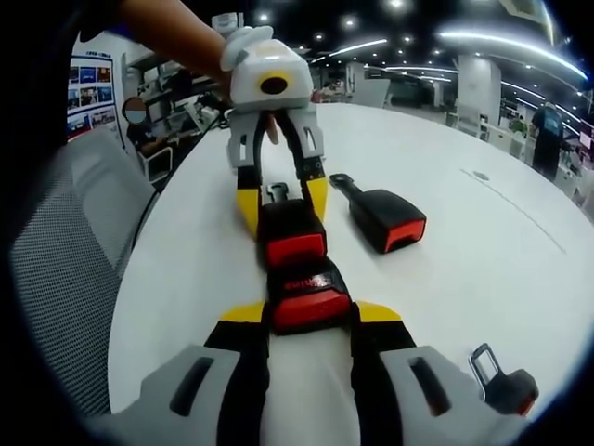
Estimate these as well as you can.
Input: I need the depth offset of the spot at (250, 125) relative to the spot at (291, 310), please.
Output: The gap is 6.9 cm.
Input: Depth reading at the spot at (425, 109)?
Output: The camera is 367.8 cm from the spot at (425, 109).
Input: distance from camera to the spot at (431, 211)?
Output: Estimated at 21.2 cm.
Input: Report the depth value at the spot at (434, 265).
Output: 14.7 cm or so.
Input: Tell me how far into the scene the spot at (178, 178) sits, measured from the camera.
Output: Maybe 37.5 cm.
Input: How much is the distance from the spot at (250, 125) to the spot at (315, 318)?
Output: roughly 17.7 cm
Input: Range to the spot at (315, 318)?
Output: I'd estimate 10.5 cm.
